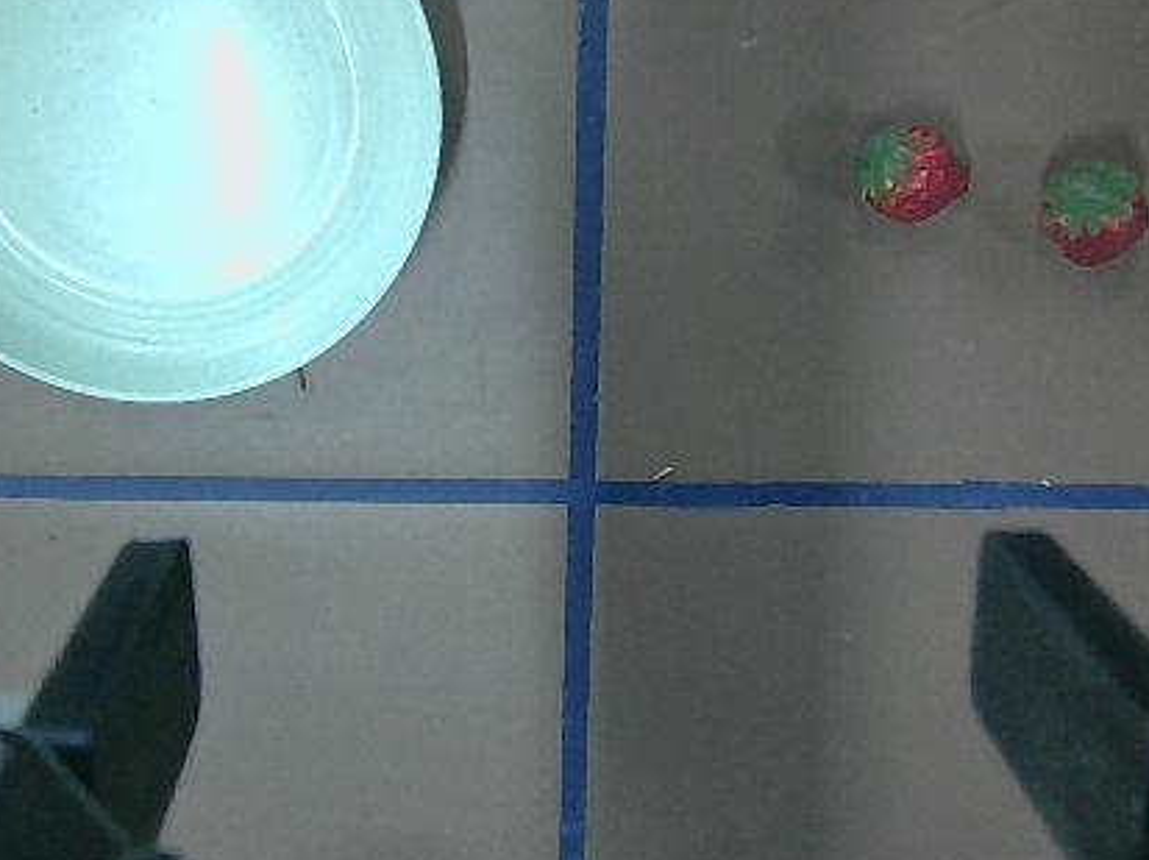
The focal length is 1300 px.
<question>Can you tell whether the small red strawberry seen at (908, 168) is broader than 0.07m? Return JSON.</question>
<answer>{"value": false}</answer>
